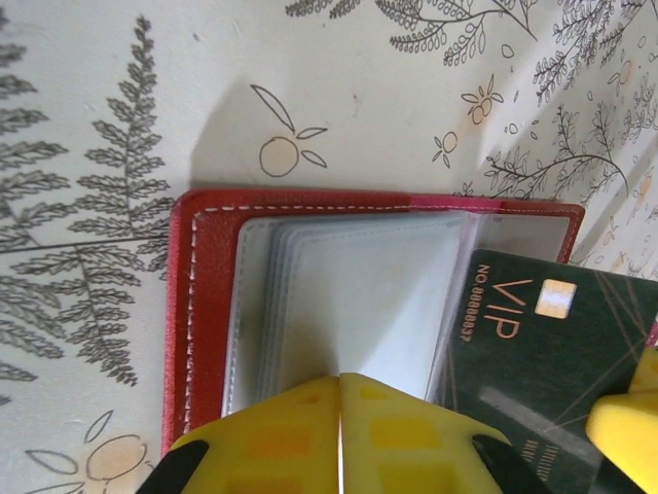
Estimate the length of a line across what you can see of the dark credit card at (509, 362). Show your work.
Real size ~ 5.0 cm
Endpoints: (450, 347), (621, 392)
Size in the image = sqrt((621 - 450)**2 + (392 - 347)**2) = 177 px
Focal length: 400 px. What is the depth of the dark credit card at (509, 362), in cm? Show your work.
Depth = focal length * real size / size in the image = 400 * 5.0 / 177 = 11.3 cm
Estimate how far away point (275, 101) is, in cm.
7.3
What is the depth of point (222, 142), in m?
0.070
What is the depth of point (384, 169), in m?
0.096
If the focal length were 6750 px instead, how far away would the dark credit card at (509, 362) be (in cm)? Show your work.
Depth = focal length * real size / size in the image = 6750 * 5.0 / 177 = 190.7 cm
